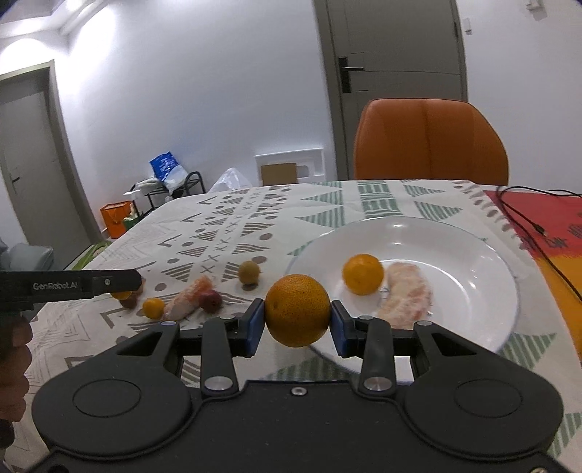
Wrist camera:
Relative to the camera, point (340,293) sits at a depth of 0.25 m.
Relative to the camera, point (345,48) sits at a depth of 1.32 m.
Relative to the camera, point (176,104) sits at a depth of 1.67 m.
Relative to the camera, point (74,161) sits at a depth of 1.89 m.
